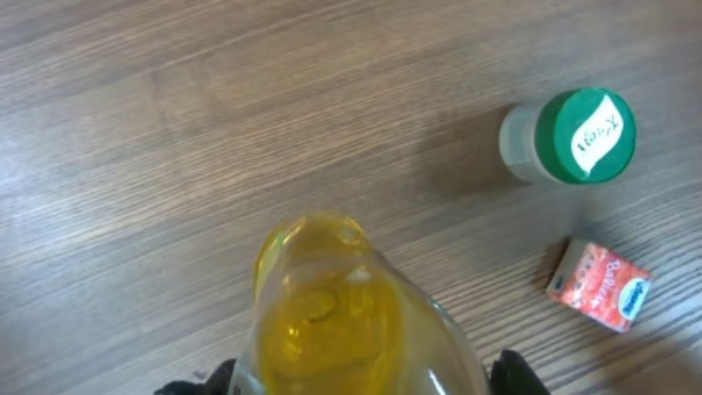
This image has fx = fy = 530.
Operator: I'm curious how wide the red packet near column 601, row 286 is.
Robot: 5.4cm
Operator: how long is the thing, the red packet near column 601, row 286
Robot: 7.5cm
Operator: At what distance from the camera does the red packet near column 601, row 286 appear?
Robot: 42.4cm
